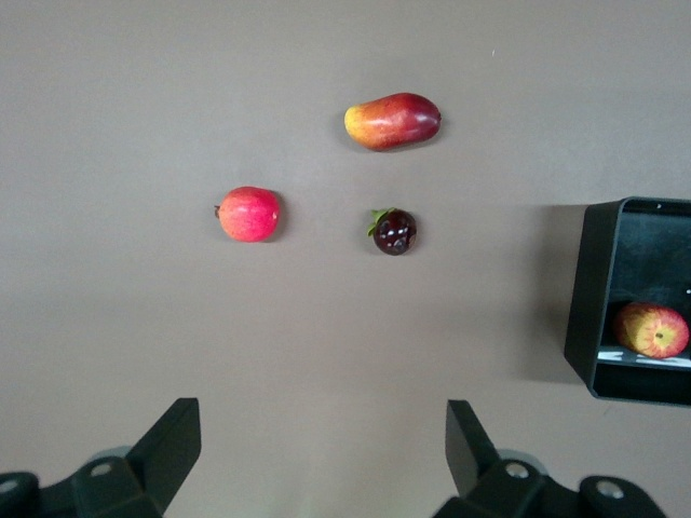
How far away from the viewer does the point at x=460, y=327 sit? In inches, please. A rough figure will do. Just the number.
24
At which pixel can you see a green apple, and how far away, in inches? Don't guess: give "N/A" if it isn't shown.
N/A
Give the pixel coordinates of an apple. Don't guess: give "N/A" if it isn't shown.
x=652, y=329
